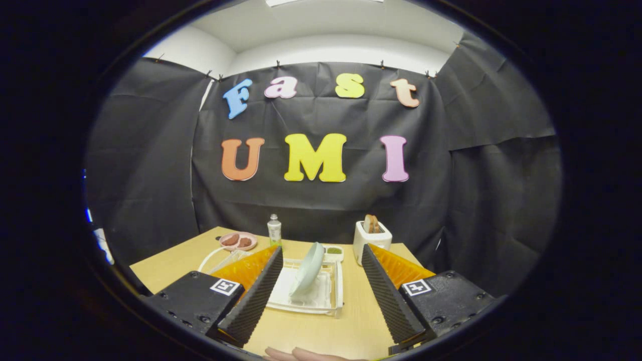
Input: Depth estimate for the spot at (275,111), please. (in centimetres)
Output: Approximately 87.1 cm
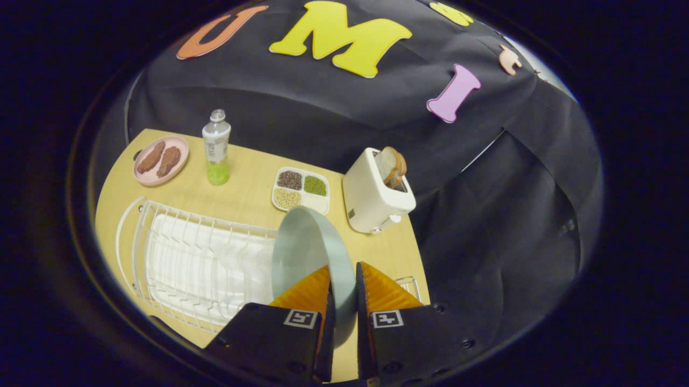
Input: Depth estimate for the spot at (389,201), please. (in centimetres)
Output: Approximately 39.8 cm
